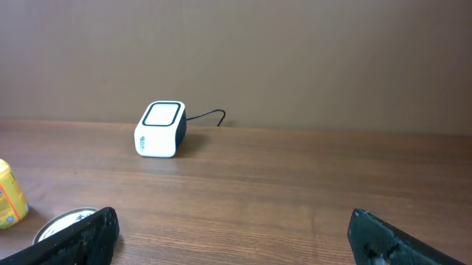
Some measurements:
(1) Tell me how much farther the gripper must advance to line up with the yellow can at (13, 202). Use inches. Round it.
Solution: roughly 8 in
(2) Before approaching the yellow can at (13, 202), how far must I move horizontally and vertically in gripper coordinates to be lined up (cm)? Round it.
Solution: left 32 cm and down 16 cm
